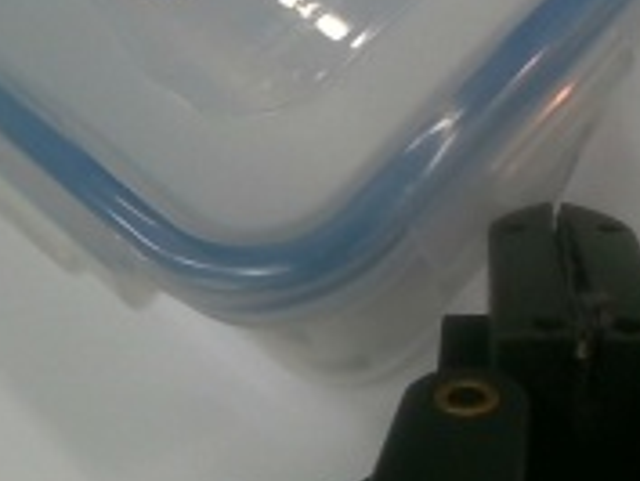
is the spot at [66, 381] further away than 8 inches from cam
No
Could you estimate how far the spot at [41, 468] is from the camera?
132 millimetres
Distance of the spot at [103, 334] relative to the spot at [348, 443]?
47 millimetres
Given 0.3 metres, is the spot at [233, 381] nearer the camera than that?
Yes
